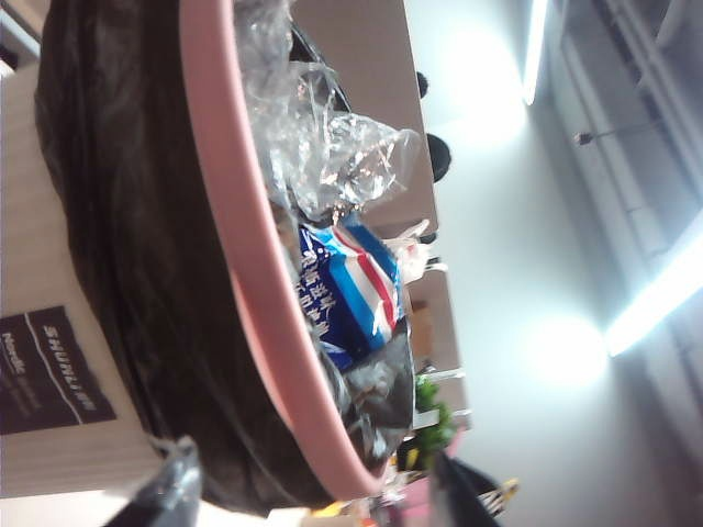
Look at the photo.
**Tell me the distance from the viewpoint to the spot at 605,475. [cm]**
448.1

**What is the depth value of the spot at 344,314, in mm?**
281

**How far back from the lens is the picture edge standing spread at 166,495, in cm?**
8.5

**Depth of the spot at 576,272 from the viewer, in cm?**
507.7

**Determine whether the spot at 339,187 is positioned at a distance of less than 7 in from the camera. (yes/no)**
No

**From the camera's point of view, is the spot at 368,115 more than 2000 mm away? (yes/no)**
No

